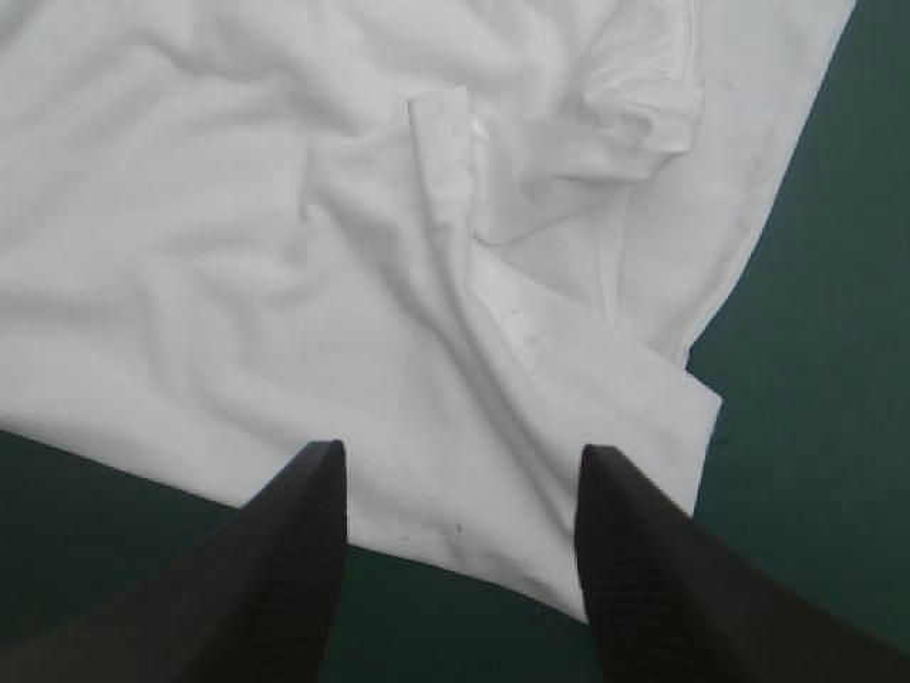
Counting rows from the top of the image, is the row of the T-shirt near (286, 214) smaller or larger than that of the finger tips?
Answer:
Smaller.
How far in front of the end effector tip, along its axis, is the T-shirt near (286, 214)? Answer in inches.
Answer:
About 8.2 in.
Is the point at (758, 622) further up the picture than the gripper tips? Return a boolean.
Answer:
False.
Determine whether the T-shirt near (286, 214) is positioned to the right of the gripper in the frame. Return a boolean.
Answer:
False
